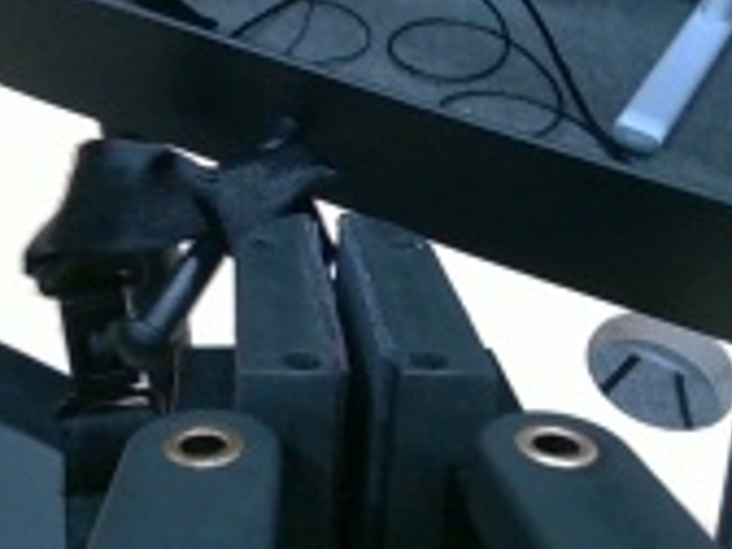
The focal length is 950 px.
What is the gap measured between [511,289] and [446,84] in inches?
44.66

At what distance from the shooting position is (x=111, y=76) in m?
0.139

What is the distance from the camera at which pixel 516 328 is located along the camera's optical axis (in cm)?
34.4

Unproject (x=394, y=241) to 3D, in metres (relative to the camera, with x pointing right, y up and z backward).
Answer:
(0.003, 0.004, -0.121)

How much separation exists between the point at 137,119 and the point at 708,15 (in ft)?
5.037

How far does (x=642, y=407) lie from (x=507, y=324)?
0.170 feet

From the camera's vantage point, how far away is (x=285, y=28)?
151.7 centimetres

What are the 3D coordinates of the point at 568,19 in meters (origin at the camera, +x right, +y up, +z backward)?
(0.320, 0.410, -1.568)

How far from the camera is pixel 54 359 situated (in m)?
0.322

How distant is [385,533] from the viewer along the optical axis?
83mm

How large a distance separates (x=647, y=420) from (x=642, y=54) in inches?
51.00

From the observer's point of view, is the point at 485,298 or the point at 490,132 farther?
the point at 485,298

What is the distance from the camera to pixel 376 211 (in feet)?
0.412

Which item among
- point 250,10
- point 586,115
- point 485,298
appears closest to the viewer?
point 485,298

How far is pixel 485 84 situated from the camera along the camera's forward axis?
1.455 meters

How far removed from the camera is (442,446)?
8.1 cm

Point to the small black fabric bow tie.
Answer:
(167, 228)

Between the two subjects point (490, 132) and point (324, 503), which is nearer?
point (324, 503)
